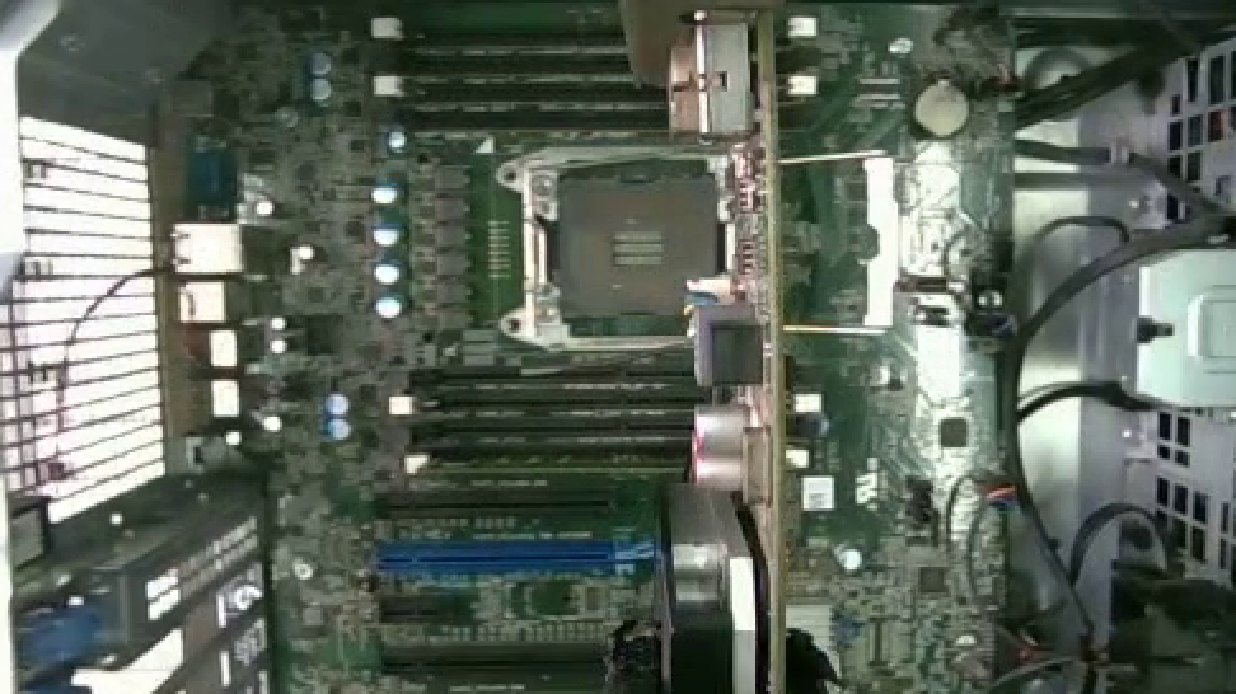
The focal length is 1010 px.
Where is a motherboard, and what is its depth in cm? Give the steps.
Pixel: (456, 367)
Endpoints: (213, 394), (991, 372)
Size in the image = √((991 − 213)² + (394 − 372)²) = 778 px
Physical size ≈ 29.0 cm
Depth = focal length × physical size ÷ size in the image = 1010 × 29.0 ÷ 778 = 37.6 cm
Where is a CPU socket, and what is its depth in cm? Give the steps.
Pixel: (619, 222)
Endpoints: (614, 149), (618, 350)
Size in the image = √((618 − 614)² + (350 − 149)²) = 201 px
Physical size ≈ 7.4 cm
Depth = focal length × physical size ÷ size in the image = 1010 × 7.4 ÷ 201 = 37.2 cm
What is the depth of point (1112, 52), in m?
0.388
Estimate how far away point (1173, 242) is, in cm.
31.2
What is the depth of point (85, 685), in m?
0.272
